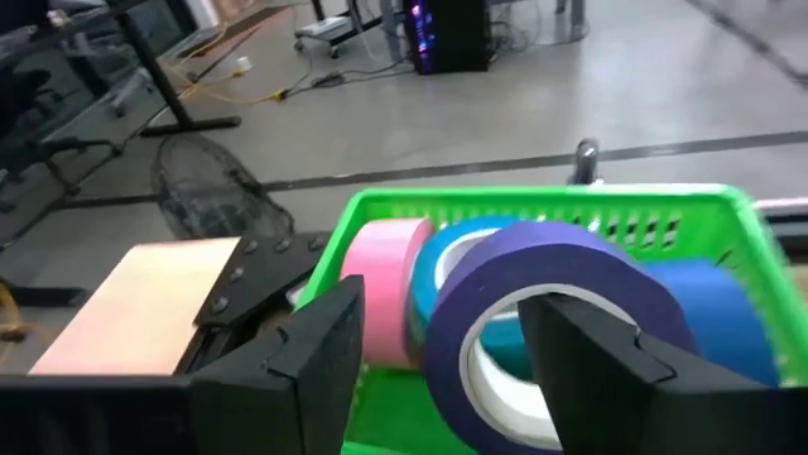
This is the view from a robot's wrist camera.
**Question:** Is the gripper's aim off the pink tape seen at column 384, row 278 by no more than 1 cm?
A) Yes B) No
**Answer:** B)

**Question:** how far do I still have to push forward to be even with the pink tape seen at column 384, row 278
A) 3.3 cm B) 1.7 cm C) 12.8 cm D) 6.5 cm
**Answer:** A)

